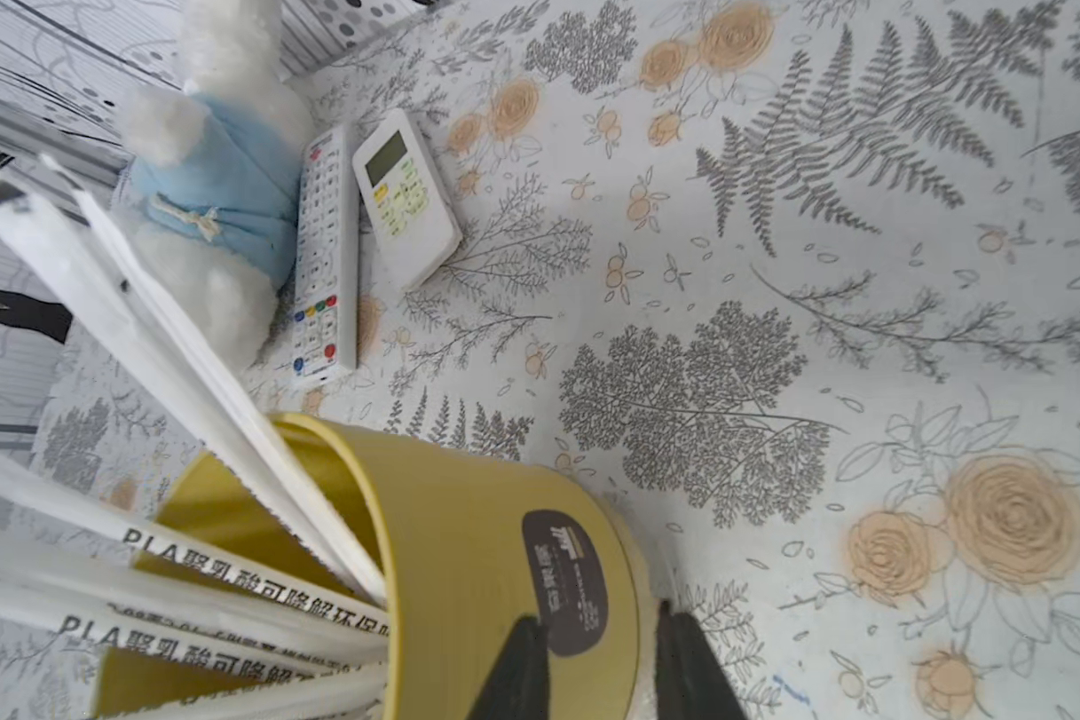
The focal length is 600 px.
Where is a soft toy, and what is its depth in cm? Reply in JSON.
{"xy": [216, 141], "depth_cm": 36.8}
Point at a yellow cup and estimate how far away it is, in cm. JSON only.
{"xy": [495, 541], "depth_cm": 15.3}
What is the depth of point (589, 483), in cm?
28.0
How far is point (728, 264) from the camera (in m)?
0.276
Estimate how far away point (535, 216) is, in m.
0.346
